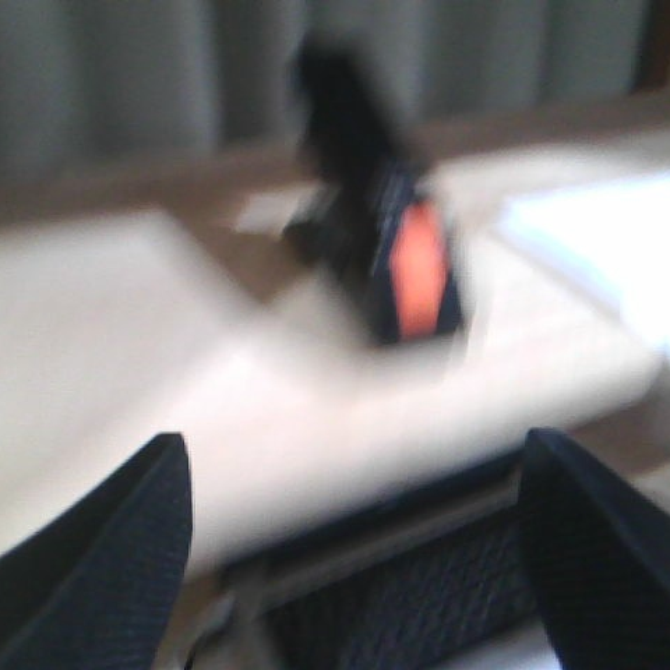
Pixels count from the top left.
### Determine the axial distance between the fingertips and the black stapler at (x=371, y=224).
around 16.2 cm

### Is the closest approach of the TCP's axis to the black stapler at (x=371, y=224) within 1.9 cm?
yes

